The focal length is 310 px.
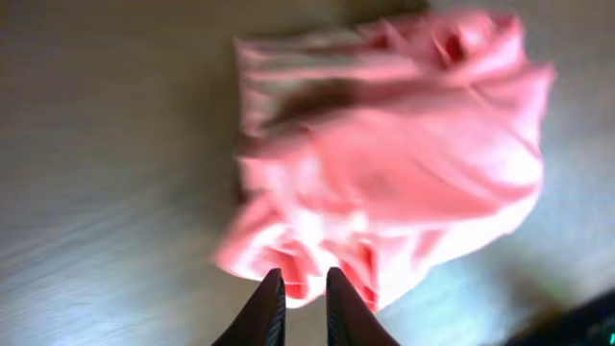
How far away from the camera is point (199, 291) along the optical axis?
23.7 cm

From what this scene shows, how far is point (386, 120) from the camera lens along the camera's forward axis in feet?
0.528

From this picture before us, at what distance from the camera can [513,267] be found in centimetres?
33.3

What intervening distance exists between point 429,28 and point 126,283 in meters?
0.254

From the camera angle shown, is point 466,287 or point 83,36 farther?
point 466,287

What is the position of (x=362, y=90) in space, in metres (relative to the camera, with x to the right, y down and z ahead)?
(0.031, -0.048, 0.180)

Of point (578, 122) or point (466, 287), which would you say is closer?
point (578, 122)

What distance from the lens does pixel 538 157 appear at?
0.181 meters

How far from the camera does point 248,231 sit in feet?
0.607

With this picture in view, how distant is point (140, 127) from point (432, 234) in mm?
190

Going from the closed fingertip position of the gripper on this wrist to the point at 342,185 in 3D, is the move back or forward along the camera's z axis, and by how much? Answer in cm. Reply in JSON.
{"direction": "forward", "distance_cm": 6.5}

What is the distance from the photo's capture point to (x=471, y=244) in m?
0.211

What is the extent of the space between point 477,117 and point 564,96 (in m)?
0.168

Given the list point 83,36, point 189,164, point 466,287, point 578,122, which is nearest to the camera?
point 83,36

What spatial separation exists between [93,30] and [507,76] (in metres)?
0.222

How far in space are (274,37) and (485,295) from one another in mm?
340

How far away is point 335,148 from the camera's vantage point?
0.158 m

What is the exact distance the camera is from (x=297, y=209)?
6.54 inches

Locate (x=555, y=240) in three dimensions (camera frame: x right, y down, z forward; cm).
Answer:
(27.0, 7.3, 33.7)

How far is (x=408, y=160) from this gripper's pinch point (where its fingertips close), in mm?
95

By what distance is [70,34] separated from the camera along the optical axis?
16.0cm

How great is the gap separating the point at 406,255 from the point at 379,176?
0.238 feet

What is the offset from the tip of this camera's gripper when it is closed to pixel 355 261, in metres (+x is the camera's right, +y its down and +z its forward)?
(0.030, 0.022, 0.103)

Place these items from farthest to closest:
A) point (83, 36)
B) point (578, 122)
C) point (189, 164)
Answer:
point (578, 122), point (189, 164), point (83, 36)

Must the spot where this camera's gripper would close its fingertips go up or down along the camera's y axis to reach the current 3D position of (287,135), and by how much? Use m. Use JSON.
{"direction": "up", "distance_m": 0.054}

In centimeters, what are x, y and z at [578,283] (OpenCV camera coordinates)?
(33.3, 13.5, 38.2)

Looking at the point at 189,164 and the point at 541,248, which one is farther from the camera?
the point at 541,248
